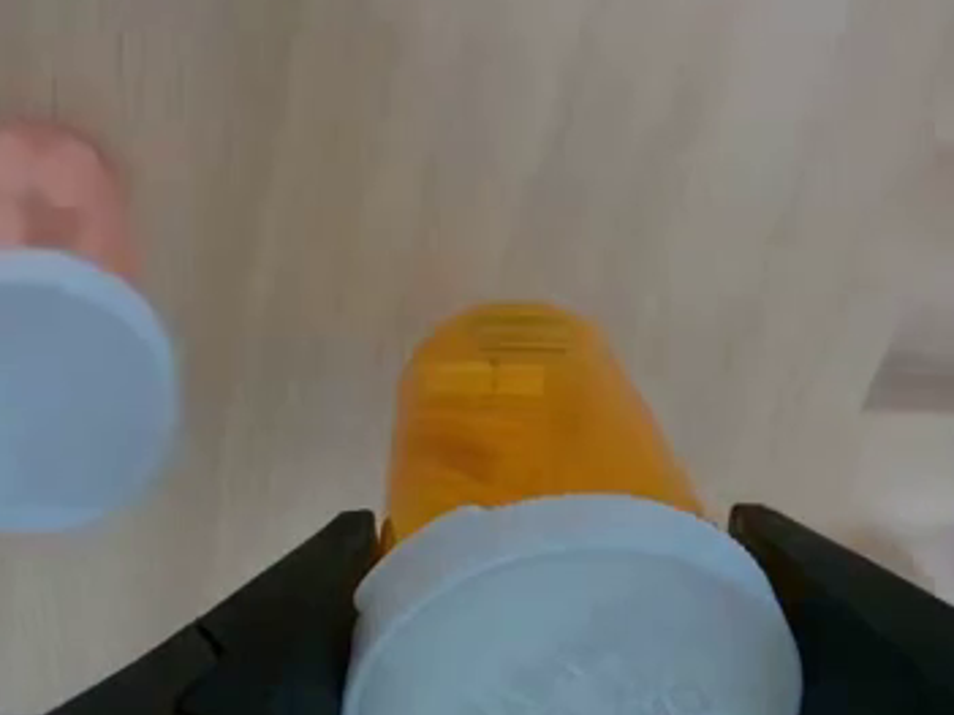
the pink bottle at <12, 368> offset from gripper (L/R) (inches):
left: 1.9
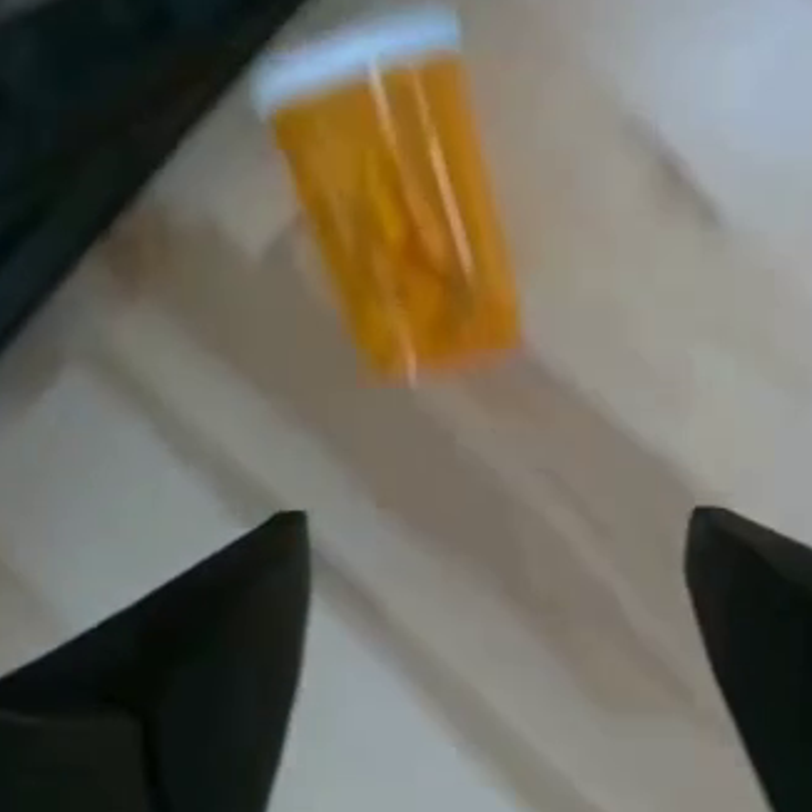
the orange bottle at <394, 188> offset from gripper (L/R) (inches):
left: 0.7
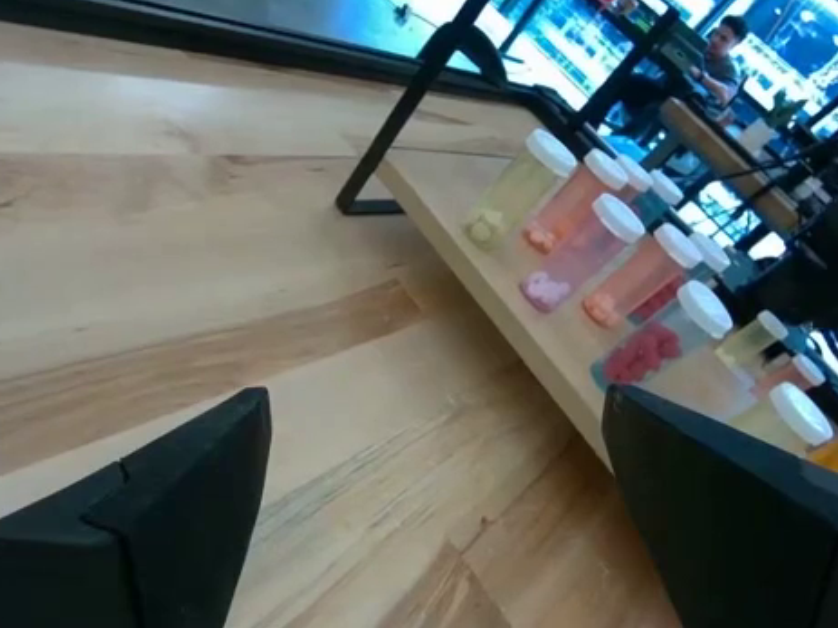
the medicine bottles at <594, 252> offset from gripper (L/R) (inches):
right: 3.5
